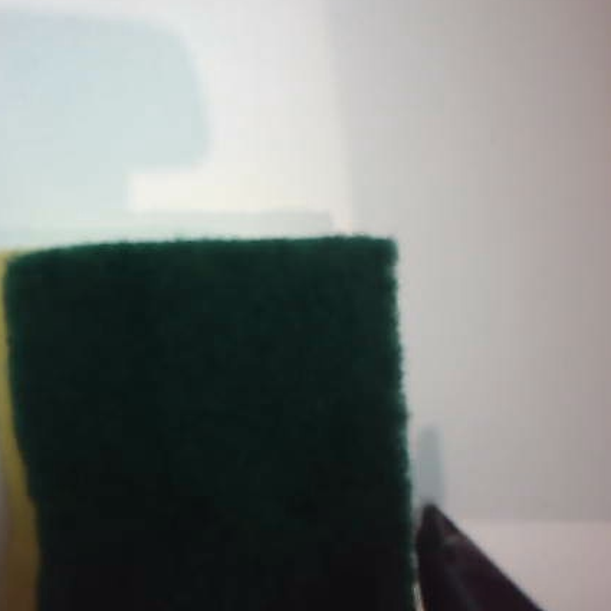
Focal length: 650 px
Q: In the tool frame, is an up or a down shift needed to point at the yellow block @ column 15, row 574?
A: down
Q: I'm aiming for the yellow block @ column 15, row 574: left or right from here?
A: left
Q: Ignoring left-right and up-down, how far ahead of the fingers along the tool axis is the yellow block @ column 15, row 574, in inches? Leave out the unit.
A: 0.4
